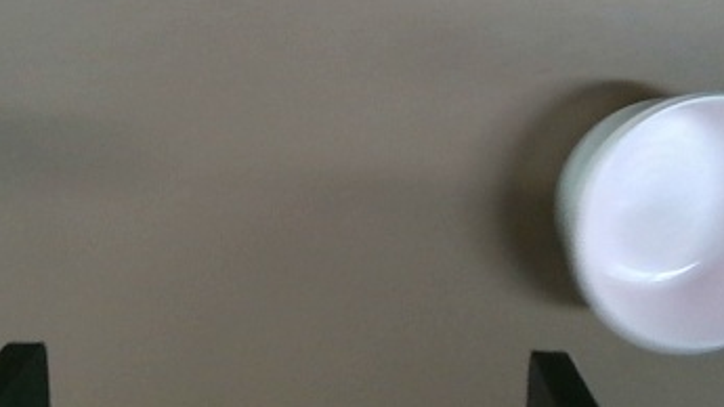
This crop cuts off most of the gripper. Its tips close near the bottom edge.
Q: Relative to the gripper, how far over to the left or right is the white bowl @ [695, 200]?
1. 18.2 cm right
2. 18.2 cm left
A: 1.
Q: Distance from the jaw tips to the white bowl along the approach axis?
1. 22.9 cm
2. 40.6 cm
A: 1.
